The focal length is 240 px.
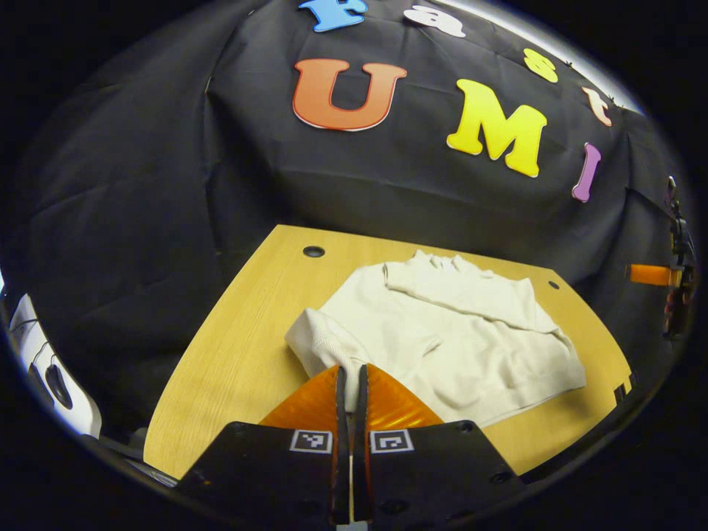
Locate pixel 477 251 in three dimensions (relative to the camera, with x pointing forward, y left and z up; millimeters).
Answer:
(692, -402, 55)

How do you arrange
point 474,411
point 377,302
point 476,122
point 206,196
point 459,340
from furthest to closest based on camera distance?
point 206,196
point 476,122
point 377,302
point 459,340
point 474,411

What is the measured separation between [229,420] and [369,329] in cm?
23.0

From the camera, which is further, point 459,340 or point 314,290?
point 314,290

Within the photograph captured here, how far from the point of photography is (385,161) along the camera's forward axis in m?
0.561

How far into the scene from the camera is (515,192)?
0.561m

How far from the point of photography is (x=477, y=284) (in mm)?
479

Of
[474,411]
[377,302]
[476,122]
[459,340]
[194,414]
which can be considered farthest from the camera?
[476,122]

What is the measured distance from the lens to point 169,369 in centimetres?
53.7

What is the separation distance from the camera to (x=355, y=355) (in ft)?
0.469

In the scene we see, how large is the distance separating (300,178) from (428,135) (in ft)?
1.213

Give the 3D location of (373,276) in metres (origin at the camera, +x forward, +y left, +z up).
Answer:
(0.444, -0.037, -0.025)

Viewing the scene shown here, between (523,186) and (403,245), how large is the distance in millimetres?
450

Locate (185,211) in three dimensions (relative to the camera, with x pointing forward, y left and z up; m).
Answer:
(0.512, 0.463, 0.172)

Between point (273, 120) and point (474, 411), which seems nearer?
point (474, 411)

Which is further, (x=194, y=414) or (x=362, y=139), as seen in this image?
(x=362, y=139)

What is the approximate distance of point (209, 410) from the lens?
175 mm

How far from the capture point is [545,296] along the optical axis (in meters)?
0.498

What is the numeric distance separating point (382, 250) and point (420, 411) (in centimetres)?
52.7

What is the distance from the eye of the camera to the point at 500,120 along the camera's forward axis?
0.445 metres

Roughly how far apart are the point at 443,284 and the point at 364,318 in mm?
210

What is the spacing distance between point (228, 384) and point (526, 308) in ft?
1.822

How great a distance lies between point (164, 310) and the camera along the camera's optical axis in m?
0.530
